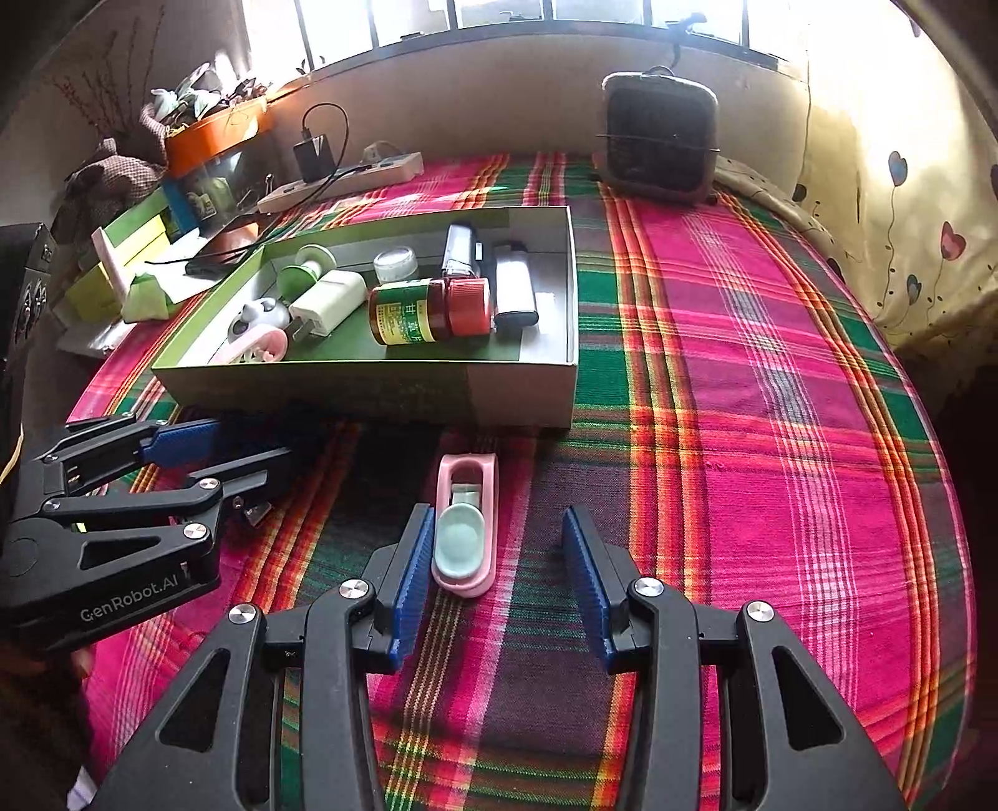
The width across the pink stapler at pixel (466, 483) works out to 2cm.
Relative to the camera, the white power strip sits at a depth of 39cm.
